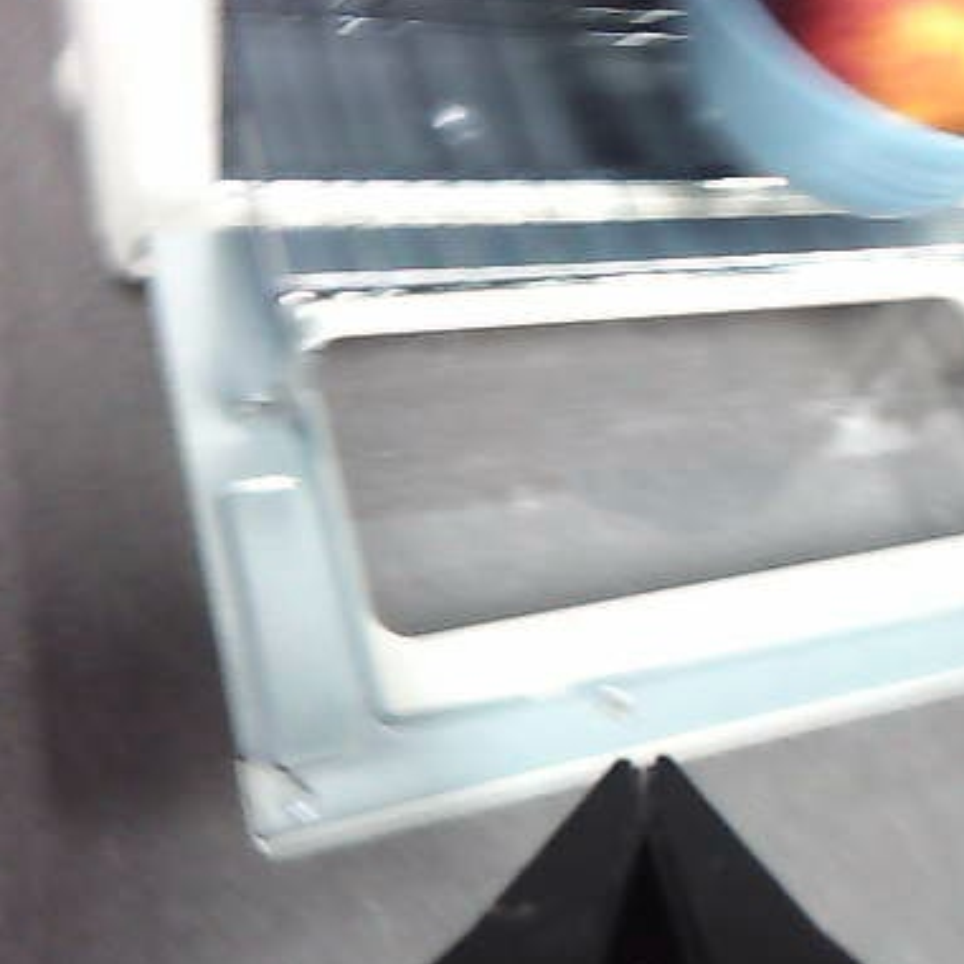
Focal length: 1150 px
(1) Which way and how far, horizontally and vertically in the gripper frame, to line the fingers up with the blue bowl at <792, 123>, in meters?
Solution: right 0.04 / up 0.06
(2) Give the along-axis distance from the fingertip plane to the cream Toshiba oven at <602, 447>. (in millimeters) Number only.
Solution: 250
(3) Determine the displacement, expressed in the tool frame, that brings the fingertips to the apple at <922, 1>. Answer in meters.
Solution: right 0.07 / up 0.09 / forward 0.22
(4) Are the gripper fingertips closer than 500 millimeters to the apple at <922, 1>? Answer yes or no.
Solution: Yes
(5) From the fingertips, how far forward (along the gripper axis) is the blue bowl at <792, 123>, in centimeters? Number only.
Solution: 22
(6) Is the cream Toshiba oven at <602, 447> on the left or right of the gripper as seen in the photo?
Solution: left
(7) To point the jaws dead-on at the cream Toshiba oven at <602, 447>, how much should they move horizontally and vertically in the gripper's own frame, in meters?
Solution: left 0.02 / down 0.04
